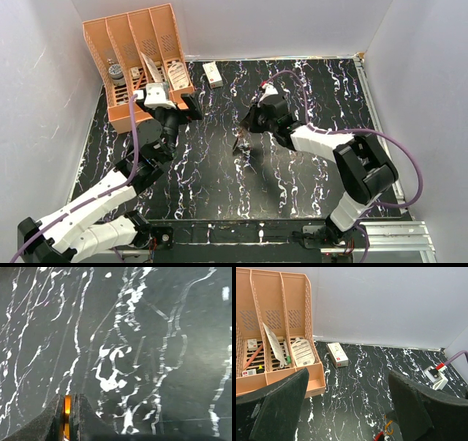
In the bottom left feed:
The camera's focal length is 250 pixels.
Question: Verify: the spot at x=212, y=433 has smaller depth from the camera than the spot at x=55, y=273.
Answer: Yes.

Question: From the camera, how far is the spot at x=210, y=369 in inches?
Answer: 7.8 in.

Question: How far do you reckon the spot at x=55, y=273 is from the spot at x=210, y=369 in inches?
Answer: 7.1 in.

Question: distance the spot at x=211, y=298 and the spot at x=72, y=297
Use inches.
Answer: 5.1 in.

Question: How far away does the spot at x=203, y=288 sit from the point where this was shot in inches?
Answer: 8.2 in.

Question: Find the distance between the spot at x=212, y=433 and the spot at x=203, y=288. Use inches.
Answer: 4.4 in.

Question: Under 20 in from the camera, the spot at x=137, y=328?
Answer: Yes.

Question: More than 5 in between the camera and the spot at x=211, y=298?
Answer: Yes.

